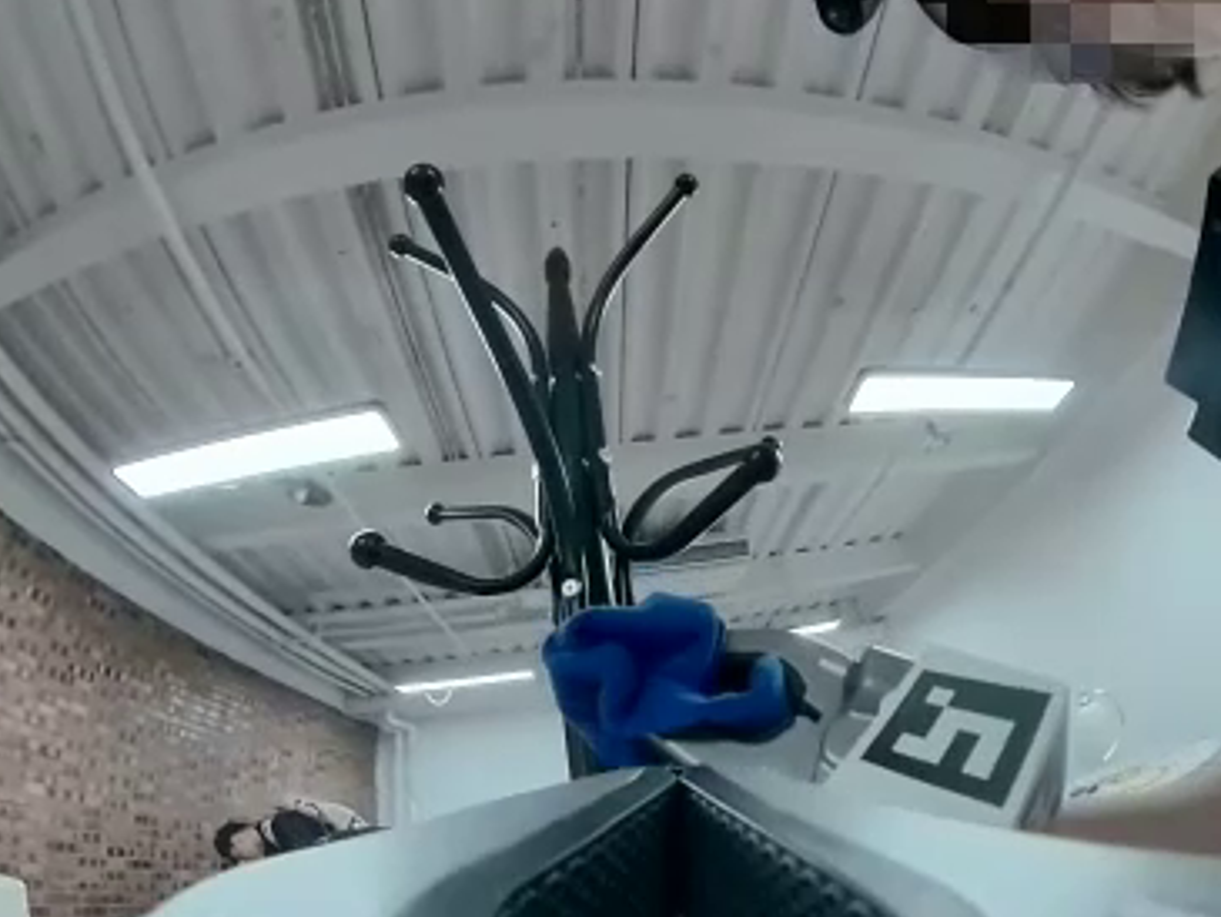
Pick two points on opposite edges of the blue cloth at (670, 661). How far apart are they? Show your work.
True size: about 6.1 cm
Endpoints: (658, 595), (683, 730)
Apparent size = sqrt((683 - 658)^2 + (730 - 595)^2) = 137 px
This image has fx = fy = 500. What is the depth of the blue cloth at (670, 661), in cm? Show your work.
Distance = focal length * true size / apparent size = 500 * 6.1 / 137 = 22.3 cm
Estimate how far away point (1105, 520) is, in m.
2.545
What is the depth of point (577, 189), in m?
1.529
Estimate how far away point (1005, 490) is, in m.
3.362
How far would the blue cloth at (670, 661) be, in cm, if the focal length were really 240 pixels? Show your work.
Distance = focal length * true size / apparent size = 240 * 6.1 / 137 = 10.7 cm
